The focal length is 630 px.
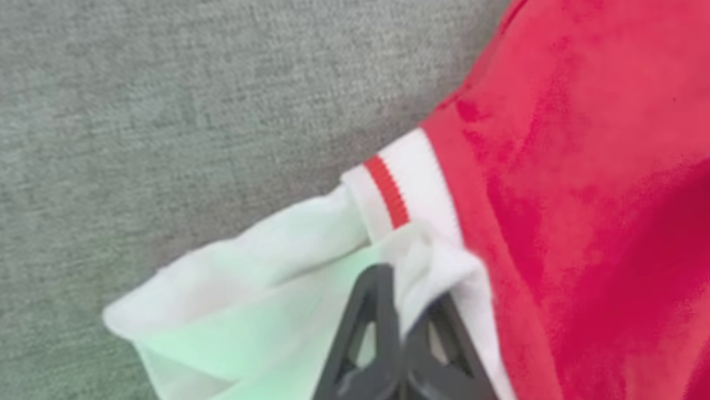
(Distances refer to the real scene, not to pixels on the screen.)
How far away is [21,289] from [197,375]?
0.136ft

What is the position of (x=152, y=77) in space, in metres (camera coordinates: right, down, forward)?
(-0.042, -0.026, 0.132)

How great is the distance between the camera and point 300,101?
137mm

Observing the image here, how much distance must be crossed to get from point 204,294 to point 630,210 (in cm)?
9.2

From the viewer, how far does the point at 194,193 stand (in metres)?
0.134

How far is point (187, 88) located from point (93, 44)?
0.020m

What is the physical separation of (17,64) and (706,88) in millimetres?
149

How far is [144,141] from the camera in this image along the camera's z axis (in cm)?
13.3

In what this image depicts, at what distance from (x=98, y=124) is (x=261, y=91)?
33mm

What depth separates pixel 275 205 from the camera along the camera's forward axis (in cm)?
13.5

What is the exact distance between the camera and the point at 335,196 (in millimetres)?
121

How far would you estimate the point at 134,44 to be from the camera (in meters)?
0.132

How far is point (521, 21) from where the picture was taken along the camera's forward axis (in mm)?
132

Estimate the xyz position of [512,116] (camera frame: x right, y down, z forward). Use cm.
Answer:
(3.4, -1.8, 13.2)

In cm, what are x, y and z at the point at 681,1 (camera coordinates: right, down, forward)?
(7.7, -4.7, 14.1)

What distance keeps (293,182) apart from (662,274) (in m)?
0.085

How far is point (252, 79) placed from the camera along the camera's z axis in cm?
13.6

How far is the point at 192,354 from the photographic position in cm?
11.6
